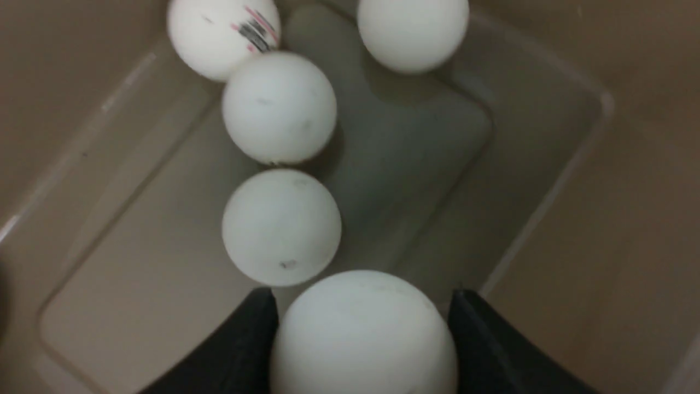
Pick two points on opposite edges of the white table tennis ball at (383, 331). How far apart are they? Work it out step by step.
True size: about 3.5 cm
Opposite edges: (278, 331), (449, 331)
Size in the image = 449 - 278 = 171 px
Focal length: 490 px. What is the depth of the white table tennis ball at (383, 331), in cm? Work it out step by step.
Depth = focal length * true size / size in the image = 490 * 3.5 / 171 = 10.0 cm
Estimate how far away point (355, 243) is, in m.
0.186
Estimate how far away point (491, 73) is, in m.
0.197
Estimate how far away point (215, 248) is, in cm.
19.1
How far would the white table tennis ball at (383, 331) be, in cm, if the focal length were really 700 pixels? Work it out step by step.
Depth = focal length * true size / size in the image = 700 * 3.5 / 171 = 14.3 cm
